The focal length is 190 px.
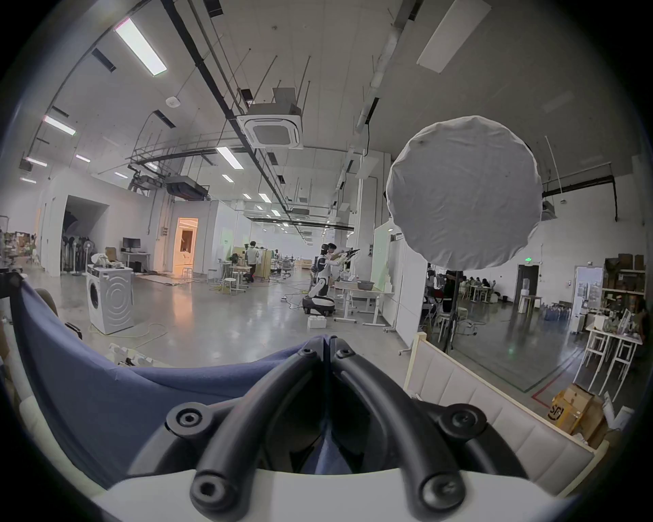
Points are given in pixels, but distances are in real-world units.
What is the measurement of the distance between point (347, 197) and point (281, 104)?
5.179 metres

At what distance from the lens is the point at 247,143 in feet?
11.868

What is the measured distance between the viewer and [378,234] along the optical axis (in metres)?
4.401

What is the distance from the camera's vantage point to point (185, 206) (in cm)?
597.7

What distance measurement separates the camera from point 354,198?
7.015 meters

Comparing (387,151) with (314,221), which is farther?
(314,221)

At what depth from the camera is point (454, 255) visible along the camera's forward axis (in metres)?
0.911

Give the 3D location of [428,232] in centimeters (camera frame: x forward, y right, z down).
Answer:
(92.0, 53.1, -15.4)

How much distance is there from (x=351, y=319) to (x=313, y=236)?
4207 mm

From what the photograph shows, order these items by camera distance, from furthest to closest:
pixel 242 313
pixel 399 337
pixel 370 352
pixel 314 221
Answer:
pixel 314 221
pixel 242 313
pixel 399 337
pixel 370 352

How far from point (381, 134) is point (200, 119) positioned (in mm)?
5473

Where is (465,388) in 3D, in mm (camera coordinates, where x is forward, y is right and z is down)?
(529, 553, 507)

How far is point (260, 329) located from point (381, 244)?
300.9cm

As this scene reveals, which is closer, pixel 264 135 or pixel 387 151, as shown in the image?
pixel 264 135

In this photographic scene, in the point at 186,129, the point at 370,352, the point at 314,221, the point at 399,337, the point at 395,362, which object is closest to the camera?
the point at 395,362

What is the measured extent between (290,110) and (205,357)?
11.644ft

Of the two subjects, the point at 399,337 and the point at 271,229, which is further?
the point at 271,229

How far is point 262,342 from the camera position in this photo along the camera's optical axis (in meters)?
2.478

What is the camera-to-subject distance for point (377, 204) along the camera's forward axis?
6.028 meters

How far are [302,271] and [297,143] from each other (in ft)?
15.428

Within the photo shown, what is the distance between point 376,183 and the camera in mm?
5979

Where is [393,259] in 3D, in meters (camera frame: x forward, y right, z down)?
(3.954, 1.413, -0.052)

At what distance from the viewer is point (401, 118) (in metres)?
3.888
